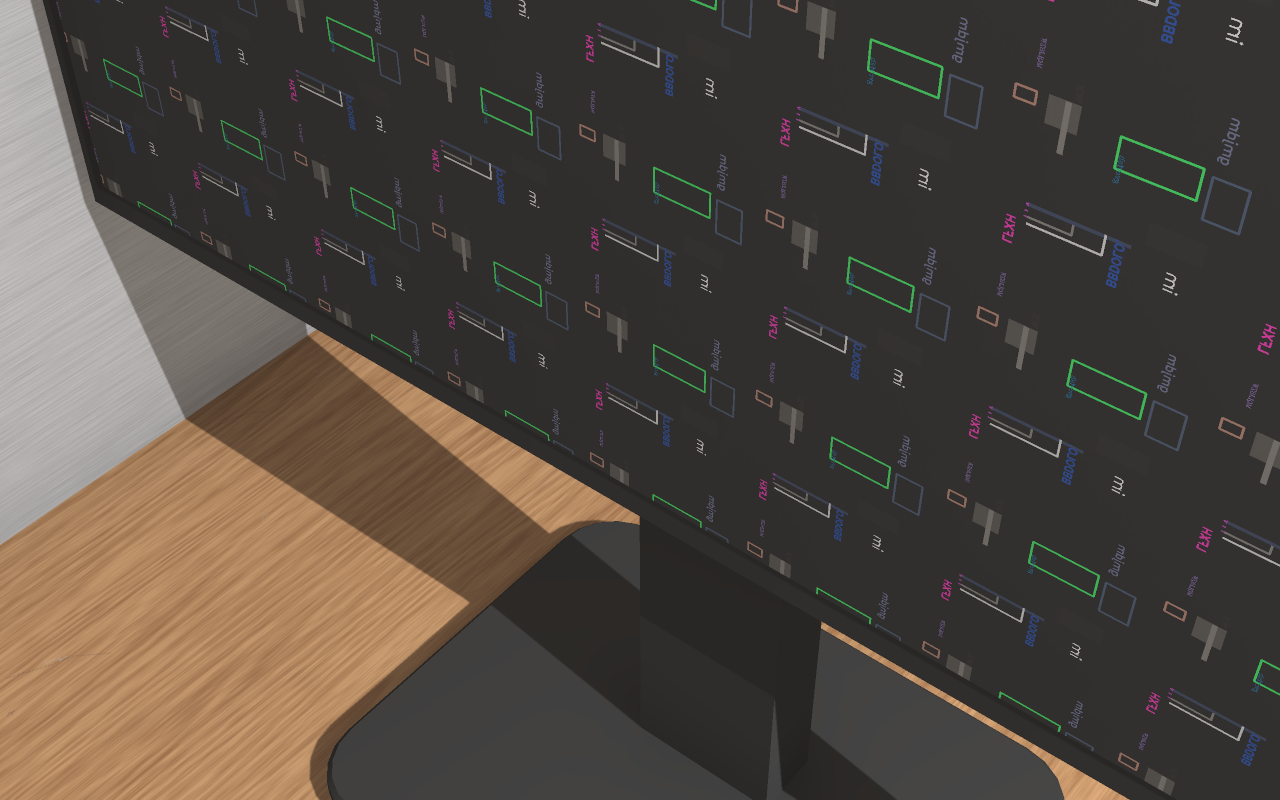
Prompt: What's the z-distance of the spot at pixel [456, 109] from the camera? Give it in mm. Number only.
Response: 485

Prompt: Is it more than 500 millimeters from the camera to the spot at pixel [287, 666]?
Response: yes

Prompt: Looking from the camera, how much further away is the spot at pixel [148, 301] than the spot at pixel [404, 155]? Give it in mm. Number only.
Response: 203

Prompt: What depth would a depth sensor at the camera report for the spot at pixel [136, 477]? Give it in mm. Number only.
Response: 738

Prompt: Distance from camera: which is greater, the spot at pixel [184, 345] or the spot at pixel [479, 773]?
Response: spot at pixel [184, 345]

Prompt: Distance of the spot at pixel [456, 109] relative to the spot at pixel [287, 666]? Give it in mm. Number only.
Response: 267

